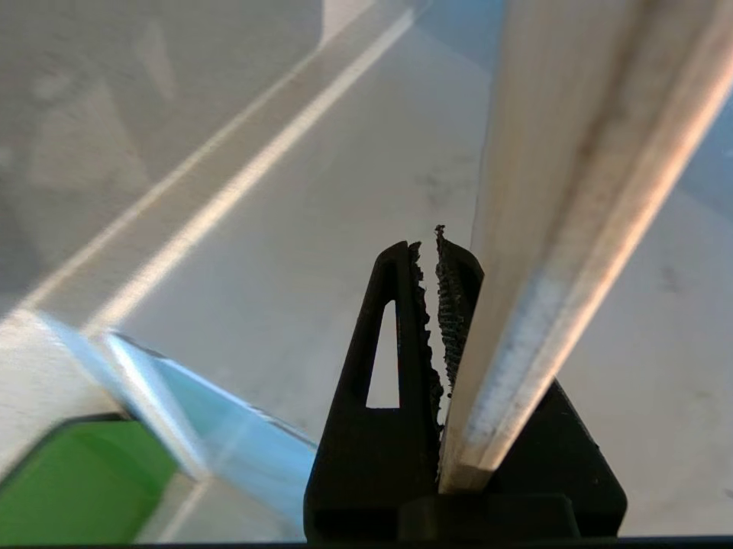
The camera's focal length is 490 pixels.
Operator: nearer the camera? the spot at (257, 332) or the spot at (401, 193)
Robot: spot at (257, 332)
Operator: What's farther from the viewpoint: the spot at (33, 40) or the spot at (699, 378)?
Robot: spot at (699, 378)
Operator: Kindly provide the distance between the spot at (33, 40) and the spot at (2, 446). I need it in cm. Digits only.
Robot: 28.9
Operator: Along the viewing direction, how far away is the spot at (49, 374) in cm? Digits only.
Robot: 38.2
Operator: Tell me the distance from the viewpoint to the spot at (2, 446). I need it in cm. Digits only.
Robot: 36.9
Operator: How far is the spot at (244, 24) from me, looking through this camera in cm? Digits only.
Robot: 39.6
